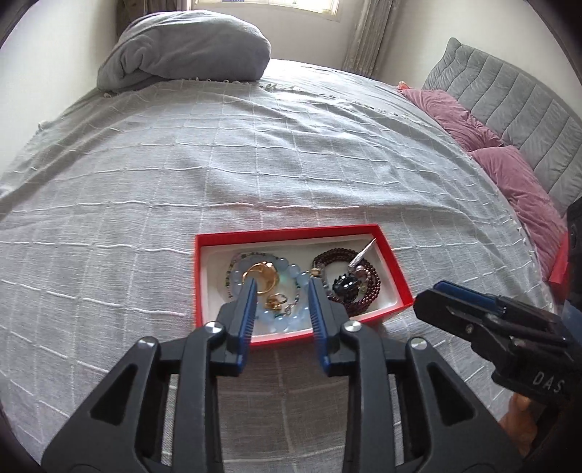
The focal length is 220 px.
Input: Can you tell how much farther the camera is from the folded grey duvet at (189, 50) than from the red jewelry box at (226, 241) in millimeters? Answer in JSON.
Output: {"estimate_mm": 272}
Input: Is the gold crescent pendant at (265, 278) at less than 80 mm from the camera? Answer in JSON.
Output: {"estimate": false}
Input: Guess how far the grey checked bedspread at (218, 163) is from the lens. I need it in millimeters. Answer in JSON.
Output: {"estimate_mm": 315}
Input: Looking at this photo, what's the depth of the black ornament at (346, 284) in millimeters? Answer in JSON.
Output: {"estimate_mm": 180}
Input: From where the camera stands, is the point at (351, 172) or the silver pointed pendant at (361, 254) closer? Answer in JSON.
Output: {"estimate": "silver pointed pendant at (361, 254)"}
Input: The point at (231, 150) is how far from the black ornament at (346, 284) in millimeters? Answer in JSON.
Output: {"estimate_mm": 274}
